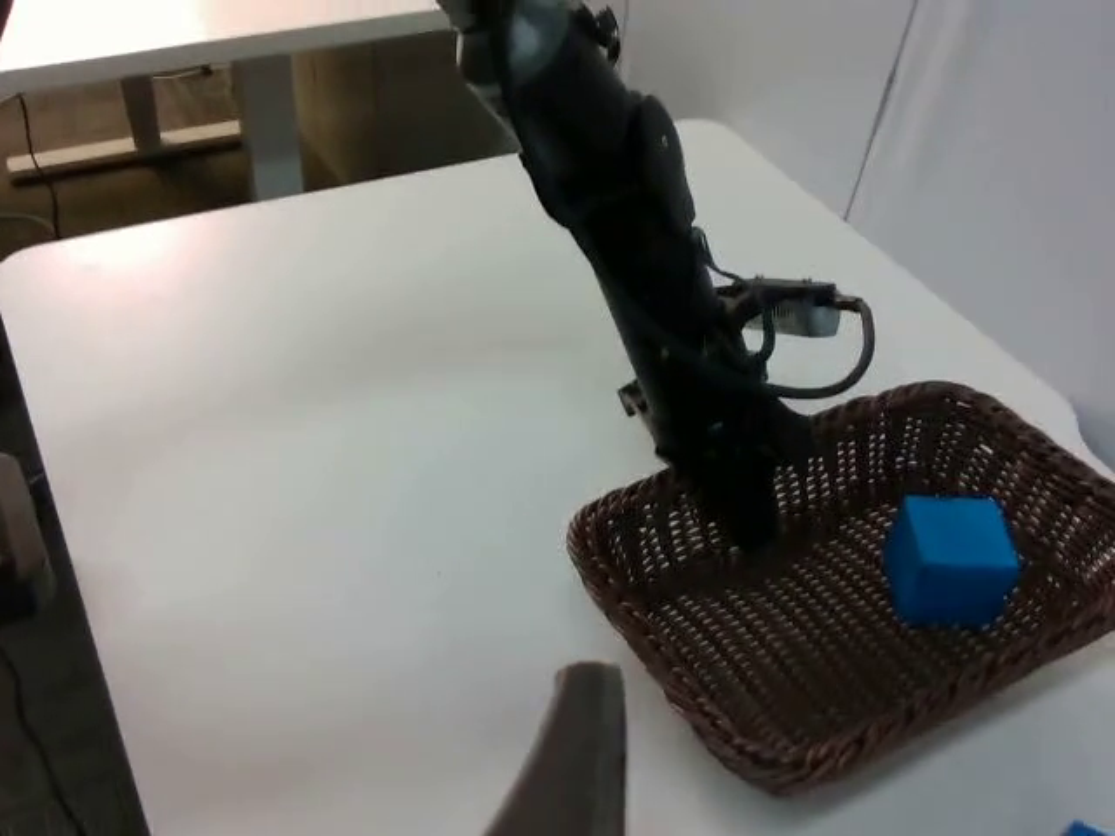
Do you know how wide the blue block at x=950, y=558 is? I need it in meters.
0.079 meters

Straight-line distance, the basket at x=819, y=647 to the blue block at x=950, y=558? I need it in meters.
0.088 meters

